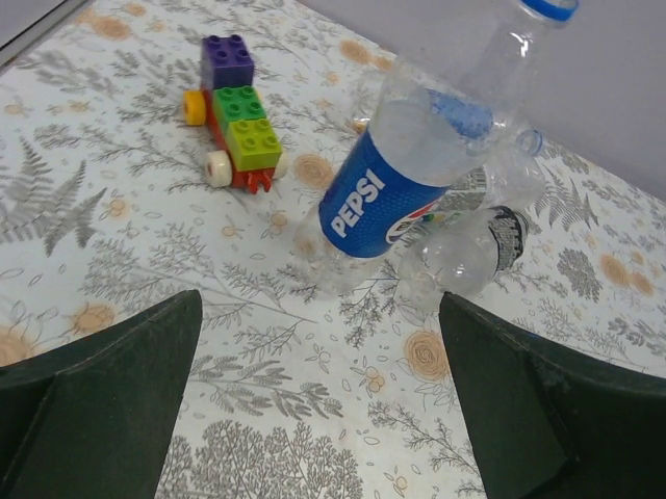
Give me the range from the camera to the spot at (291, 56).
43.2 cm
what depth is the spot at (349, 90) at
43.8 cm
Depth reading at the spot at (36, 411)?
6.6 cm
whether the spot at (593, 477) is farther from the viewer than the spot at (623, 61)
(yes/no)
No
In three-dimensional space, how far apart are the spot at (447, 133) and the spot at (36, 411)?
16.2 cm
Which one is closer up, the spot at (447, 133) or the spot at (276, 44)?
The spot at (447, 133)
